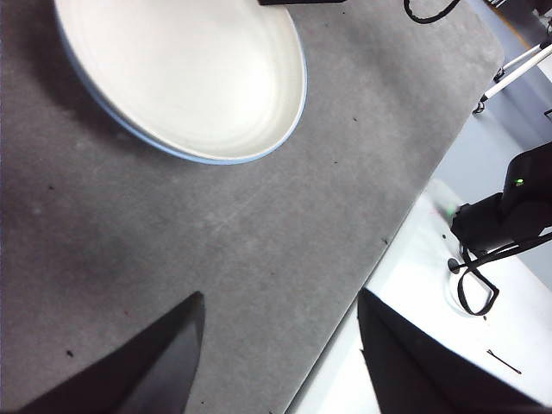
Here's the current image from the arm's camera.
Looking at the point at (x=29, y=384) and the point at (x=366, y=201), the camera sits closer to the point at (x=29, y=384).
Measured in 3D, the distance from the point at (x=410, y=335) to the point at (x=147, y=340) is 6 cm.
A string stretched from the point at (x=184, y=264) to the point at (x=88, y=394) would measure 26 cm.
From the camera's viewpoint, the closer of the point at (x=429, y=329) and the point at (x=184, y=264) is the point at (x=184, y=264).
The depth at the point at (x=88, y=394) is 7 cm.
The distance from the camera to the point at (x=147, y=340) is 9 cm.
The distance of the point at (x=29, y=384) from the point at (x=429, y=329) is about 37 cm.
